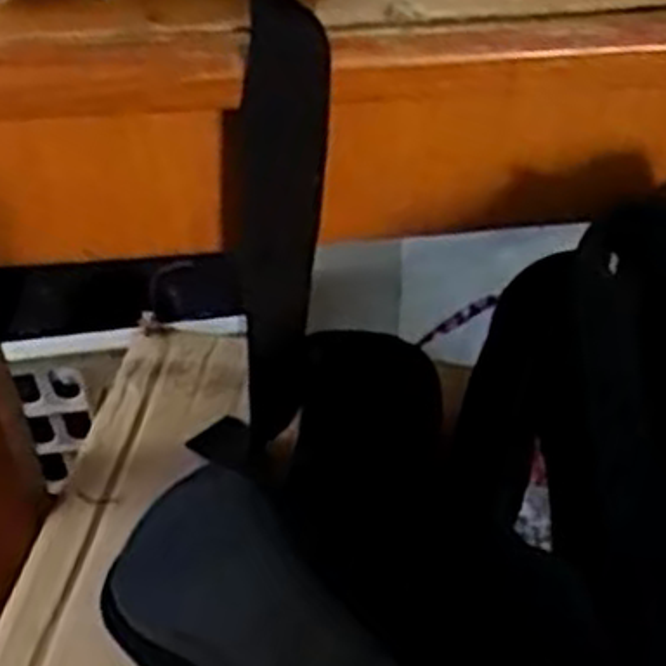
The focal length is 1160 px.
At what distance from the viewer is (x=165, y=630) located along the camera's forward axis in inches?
20.22

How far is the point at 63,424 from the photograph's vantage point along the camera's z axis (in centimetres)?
81.5

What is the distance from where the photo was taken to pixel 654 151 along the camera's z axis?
1.650ft

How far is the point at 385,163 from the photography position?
48.6 cm

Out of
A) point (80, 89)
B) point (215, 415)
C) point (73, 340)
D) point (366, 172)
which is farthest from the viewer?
point (73, 340)

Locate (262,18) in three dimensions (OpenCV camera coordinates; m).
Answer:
(-0.025, -0.115, 0.437)

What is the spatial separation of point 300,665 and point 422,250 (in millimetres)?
716

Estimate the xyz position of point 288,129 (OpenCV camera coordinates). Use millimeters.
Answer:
(-16, -78, 455)

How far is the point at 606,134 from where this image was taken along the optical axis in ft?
1.596

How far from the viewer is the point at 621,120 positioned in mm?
478

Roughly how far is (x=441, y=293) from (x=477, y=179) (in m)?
0.642

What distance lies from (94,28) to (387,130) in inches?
4.54

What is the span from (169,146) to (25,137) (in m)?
0.054

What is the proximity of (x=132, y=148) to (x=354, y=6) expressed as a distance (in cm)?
10.4

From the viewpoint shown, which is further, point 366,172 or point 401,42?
point 366,172

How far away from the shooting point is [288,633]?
1.530 feet

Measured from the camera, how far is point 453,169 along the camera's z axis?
498 millimetres

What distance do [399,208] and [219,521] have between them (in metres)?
0.165

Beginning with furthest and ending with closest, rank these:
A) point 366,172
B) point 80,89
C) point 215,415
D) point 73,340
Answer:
point 73,340 > point 215,415 > point 366,172 > point 80,89

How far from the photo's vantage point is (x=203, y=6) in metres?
0.441

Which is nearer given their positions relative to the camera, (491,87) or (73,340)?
(491,87)

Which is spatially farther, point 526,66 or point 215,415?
point 215,415

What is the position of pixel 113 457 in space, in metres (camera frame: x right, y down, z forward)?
(-0.121, 0.069, 0.661)
